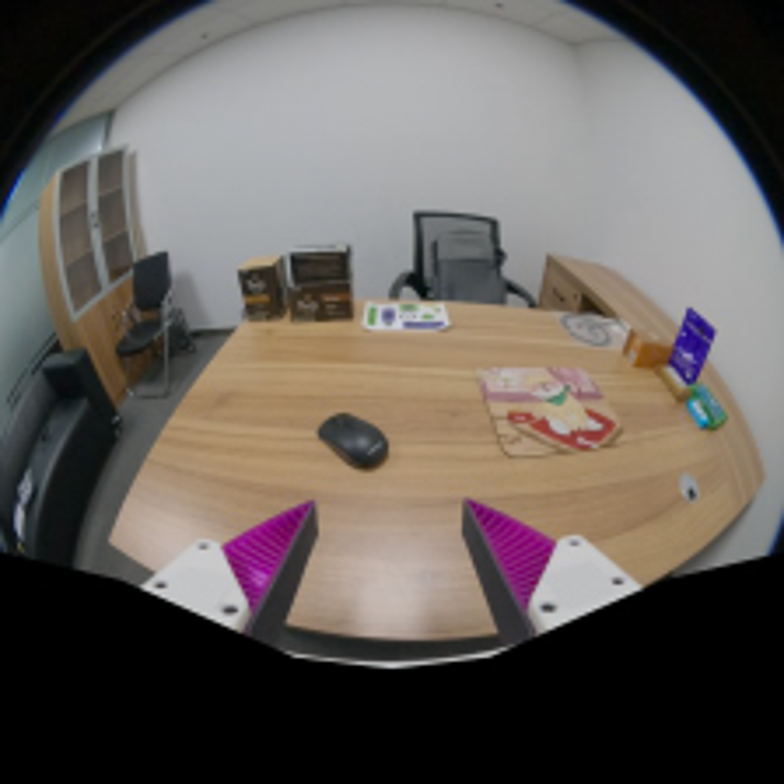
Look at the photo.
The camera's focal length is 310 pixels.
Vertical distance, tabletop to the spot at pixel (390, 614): 0 millimetres
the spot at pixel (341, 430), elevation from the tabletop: 23 millimetres
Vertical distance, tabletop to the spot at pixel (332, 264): 135 millimetres
